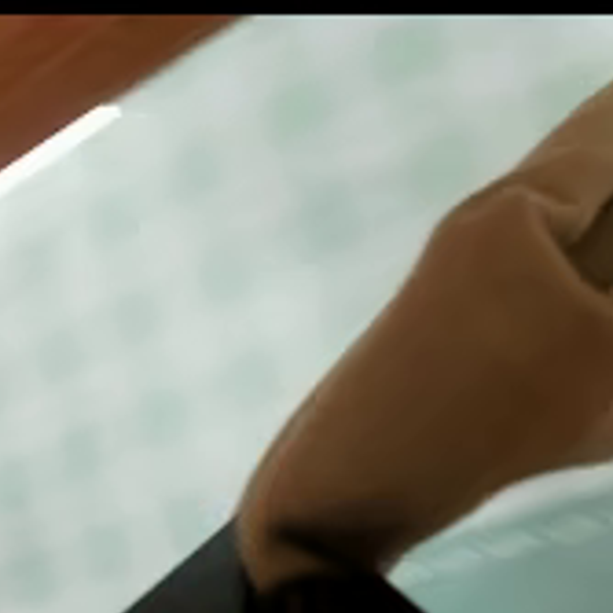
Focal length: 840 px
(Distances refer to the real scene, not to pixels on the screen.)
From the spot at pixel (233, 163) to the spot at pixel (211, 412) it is 17.4cm.
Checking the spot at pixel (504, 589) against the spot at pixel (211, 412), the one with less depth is the spot at pixel (504, 589).
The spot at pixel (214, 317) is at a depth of 58.7cm.
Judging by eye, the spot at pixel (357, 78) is 54.5cm from the camera.
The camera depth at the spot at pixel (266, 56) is 57.6cm.
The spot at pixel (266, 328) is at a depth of 56.9cm.
